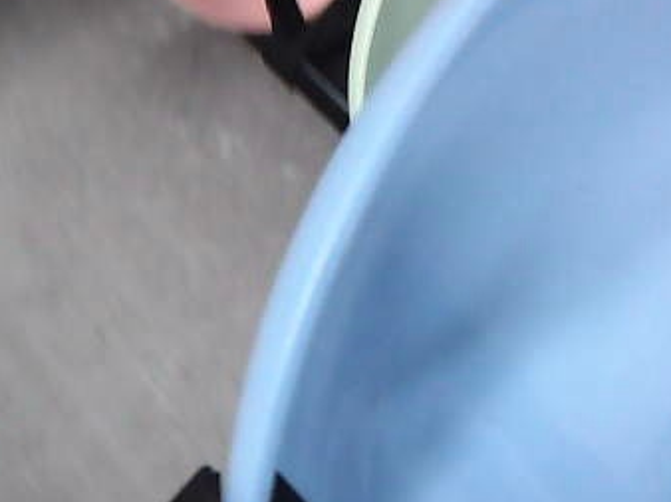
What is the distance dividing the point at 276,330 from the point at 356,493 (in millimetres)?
56

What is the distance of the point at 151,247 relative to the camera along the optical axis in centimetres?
44.7

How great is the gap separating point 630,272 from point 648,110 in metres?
0.03

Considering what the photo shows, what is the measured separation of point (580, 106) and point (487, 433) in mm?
56

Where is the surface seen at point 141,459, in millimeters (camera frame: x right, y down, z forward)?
(-91, 99, 412)

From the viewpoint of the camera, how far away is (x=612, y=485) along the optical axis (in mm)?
177

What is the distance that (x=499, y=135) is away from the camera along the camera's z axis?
13.4 centimetres

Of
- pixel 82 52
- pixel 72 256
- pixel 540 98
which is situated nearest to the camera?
pixel 540 98

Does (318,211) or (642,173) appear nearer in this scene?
(318,211)

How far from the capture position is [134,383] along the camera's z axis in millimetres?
424

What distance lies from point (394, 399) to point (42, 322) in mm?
330

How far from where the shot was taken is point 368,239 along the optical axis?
0.12m

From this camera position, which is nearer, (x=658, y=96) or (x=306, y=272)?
(x=306, y=272)

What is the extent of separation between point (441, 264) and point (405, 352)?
14 mm

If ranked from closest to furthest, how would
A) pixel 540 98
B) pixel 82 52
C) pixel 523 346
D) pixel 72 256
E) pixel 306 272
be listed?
pixel 306 272 < pixel 540 98 < pixel 523 346 < pixel 72 256 < pixel 82 52

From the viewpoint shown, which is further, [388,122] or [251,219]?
[251,219]

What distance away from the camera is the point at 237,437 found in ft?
0.31

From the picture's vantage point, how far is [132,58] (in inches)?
19.17

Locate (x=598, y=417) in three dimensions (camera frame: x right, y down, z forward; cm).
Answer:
(4.8, 3.1, 17.1)

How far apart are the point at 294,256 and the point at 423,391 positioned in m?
0.06

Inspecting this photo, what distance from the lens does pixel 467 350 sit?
5.85 inches

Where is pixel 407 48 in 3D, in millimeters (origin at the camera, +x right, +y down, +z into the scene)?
(8, -23, 103)

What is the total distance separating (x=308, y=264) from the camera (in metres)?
0.09
